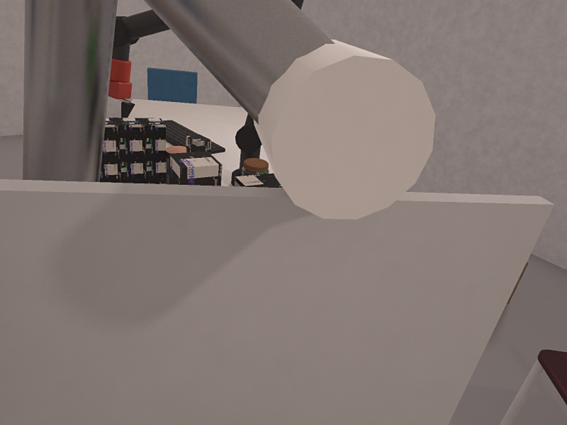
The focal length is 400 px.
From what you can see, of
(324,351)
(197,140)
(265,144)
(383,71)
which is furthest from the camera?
(197,140)

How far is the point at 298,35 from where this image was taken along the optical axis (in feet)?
0.873

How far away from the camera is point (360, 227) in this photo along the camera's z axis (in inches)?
14.82

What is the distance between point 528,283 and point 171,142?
2329mm

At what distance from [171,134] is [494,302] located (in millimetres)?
1210

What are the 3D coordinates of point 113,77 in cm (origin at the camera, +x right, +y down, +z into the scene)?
(-45.6, -36.1, 108.1)

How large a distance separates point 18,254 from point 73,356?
11.8 cm

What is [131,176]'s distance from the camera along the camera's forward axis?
3.003 feet

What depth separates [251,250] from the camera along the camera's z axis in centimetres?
36.3

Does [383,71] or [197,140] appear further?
[197,140]

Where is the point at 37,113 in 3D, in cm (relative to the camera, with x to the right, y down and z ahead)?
(-24.5, -9.9, 40.3)

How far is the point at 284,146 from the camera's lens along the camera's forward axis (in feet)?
0.776

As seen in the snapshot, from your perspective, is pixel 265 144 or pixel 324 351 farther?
pixel 324 351

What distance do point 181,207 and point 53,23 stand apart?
21.3 cm

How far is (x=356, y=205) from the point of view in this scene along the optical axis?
0.868 feet

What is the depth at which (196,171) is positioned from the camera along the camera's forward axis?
69.5 cm

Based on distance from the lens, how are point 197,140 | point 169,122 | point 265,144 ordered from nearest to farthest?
point 265,144 < point 197,140 < point 169,122

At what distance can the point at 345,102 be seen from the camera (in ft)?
0.756

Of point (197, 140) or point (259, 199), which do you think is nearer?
point (259, 199)

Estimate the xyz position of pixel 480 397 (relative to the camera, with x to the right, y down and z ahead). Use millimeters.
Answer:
(822, 772, 1682)

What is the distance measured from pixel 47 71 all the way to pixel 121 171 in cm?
53.5

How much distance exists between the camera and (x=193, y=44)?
29.6 cm

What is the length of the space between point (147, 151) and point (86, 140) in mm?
487
